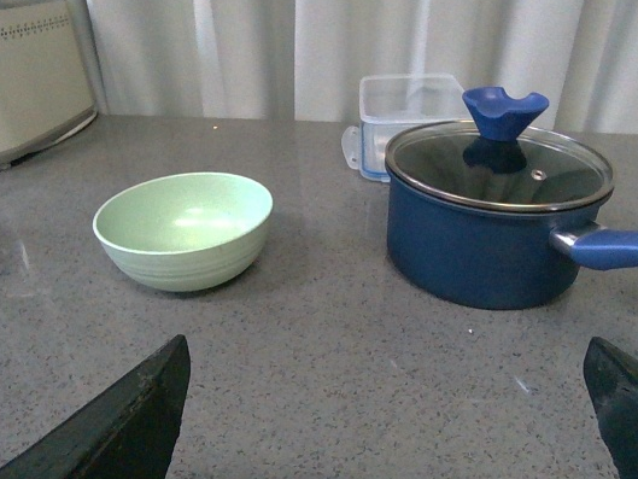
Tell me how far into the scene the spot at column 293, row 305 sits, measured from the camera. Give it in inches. 14.0 inches
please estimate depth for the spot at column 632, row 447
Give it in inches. 3.3 inches
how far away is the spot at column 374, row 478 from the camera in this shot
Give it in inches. 9.3 inches
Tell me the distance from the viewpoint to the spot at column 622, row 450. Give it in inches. 3.4 inches
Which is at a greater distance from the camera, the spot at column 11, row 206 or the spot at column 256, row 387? The spot at column 11, row 206
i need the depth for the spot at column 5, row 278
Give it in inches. 15.7 inches
